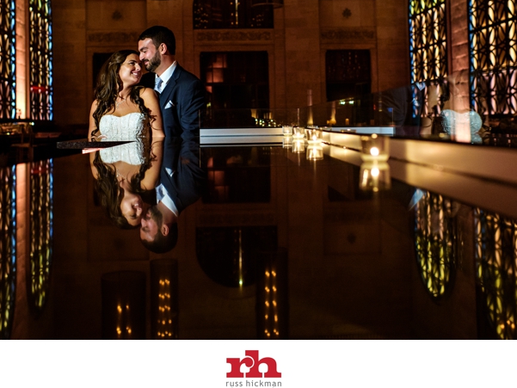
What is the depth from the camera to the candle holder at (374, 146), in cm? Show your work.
Edges: (361, 148), (389, 148)
True size parallel to the image plane ≈ 13.2 cm
Size in pixels = 389 − 361 = 28 px
Focal length ≈ 620 px
Distance = focal length × true size / size in pixels = 620 × 13.2 / 28 = 292.3 cm
